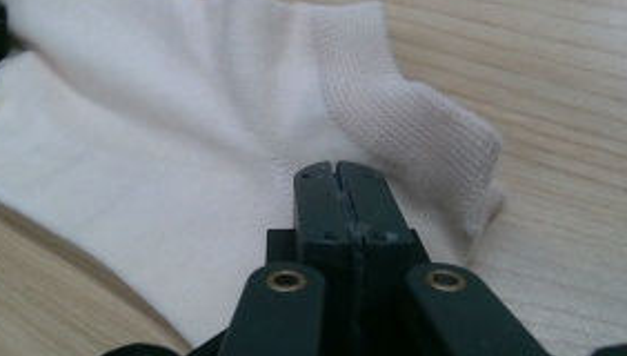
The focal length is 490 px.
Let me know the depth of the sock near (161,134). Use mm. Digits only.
129
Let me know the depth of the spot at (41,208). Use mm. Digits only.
125
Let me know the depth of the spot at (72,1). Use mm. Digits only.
160
